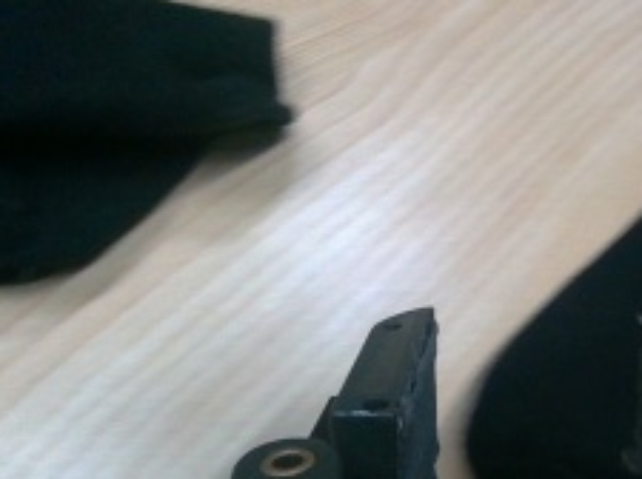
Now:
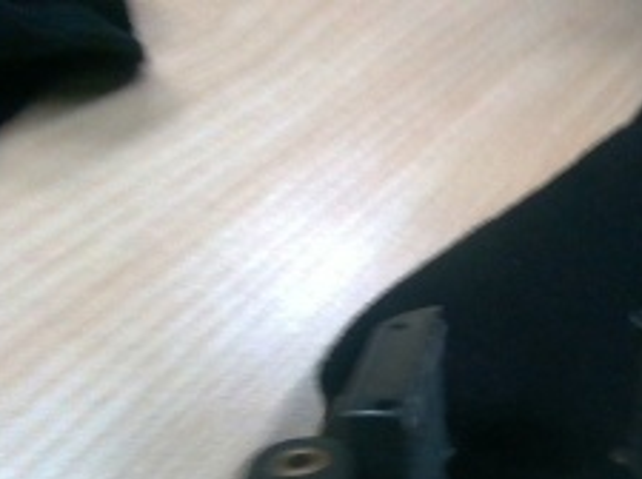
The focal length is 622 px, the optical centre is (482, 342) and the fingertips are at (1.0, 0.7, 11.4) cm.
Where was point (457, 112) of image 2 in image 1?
[568, 165]
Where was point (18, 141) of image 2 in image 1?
[188, 199]
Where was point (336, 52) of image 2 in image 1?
[456, 105]
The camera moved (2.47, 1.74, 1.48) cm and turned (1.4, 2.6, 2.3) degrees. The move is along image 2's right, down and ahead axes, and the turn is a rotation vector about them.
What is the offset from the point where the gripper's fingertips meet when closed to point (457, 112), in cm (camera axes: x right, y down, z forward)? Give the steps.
In image 1: (568, 165)
Lens distortion: small
Without the rotation = (568, 165) rotated by (-1.4, -2.6, -2.3) degrees = (532, 179)
Disparity in x = 532 − 457 = 75 px
Pixels from centre = 532 − 482 = 50 px
Depth = (focal length × move right − pixels from centre × move ahead) ÷ disparity = (622 × 2.47 − 50 × 1.48) ÷ 75 = (1536.34 − 74) ÷ 75 = 1462.34 ÷ 75 = 19.5 cm
Right of the camera = (x − centre x) × depth ÷ focal length = (457 − 482) × 19.5 ÷ 622 = -0.8 cm
Down from the camera = (y − centre y) × depth ÷ focal length = (112 − 342) × 19.5 ÷ 622 = -7.2 cm
From the fingertips = (right, down, depth) − fingertips = (-0.8, -7.2, 19.5) − (1.0, 0.7, 11.4) = (-1.8, -7.9, 8.1) cm
Would the fingertips close on that exact spot? no
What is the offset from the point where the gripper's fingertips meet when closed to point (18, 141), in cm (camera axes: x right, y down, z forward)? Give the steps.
In image 1: (188, 199)
Lens distortion: small
Without the rotation = (188, 199) rotated by (-1.4, -2.6, -2.3) degrees = (149, 224)
Disparity in x = 149 − 18 = 131 px
Pixels from centre = 149 − 482 = -333 px
Depth = (focal length × move right − pixels from centre × move ahead) ÷ disparity = (622 × 2.47 − (-333) × 1.48) ÷ 131 = (1536.34 − (-492.84)) ÷ 131 = 2029.18 ÷ 131 = 15.5 cm
Right of the camera ≈ -11.7 cm
Down from the camera ≈ -5.1 cm
From the fingertips = (right, down, depth) − fingertips = (-11.7, -5.1, 15.5) − (1.0, 0.7, 11.4) = (-12.7, -5.8, 4.1) cm
Would the fingertips close on that exact spot? no
